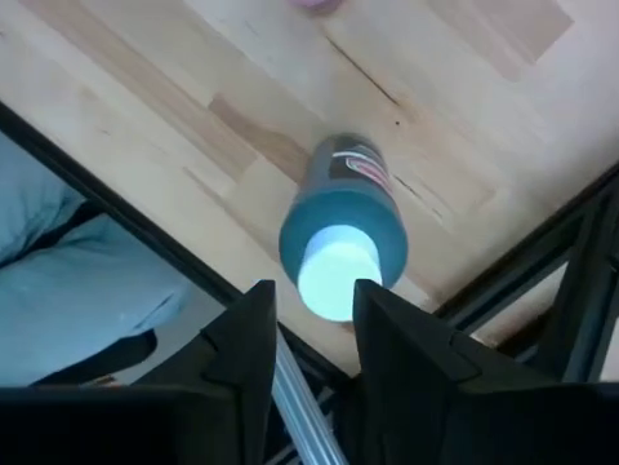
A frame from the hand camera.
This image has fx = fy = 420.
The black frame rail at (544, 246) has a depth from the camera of 27.5 centimeters.
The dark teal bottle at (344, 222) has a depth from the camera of 15.0 centimeters.
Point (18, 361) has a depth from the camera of 66.0 centimeters.
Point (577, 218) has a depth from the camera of 26.8 centimeters.
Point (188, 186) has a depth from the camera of 30.1 centimeters.
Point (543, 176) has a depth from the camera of 27.5 centimeters.
